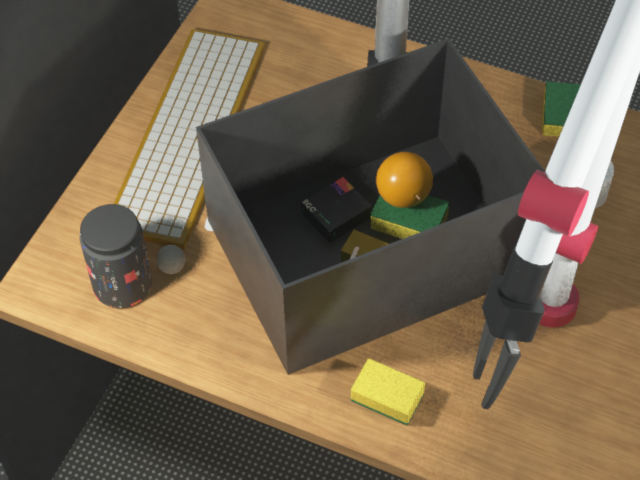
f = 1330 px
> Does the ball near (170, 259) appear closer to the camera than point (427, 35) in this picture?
yep
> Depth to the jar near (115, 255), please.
6.0ft
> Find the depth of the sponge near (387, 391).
6.0ft
